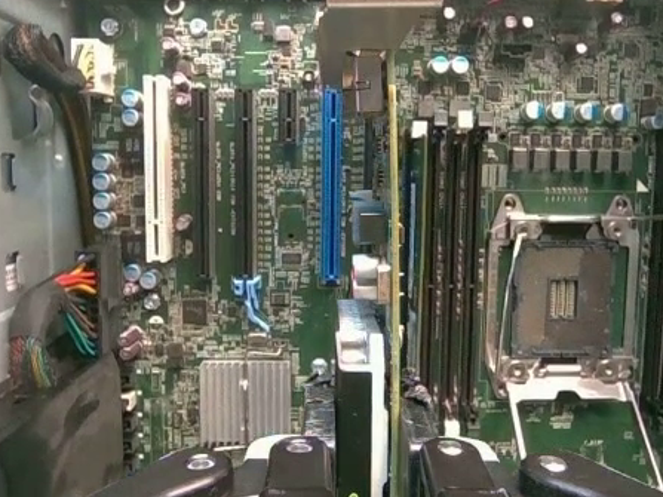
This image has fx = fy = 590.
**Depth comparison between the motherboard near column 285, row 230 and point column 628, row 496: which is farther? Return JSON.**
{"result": "motherboard near column 285, row 230"}

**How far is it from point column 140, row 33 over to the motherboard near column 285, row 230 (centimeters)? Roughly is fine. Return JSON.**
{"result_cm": 12}

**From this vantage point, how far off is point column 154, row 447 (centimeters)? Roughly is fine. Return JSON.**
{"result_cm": 30}

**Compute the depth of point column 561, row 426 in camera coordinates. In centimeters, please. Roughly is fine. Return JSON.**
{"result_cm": 30}

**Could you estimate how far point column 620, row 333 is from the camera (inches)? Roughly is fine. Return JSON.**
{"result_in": 12}

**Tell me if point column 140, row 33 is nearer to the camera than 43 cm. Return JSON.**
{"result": true}

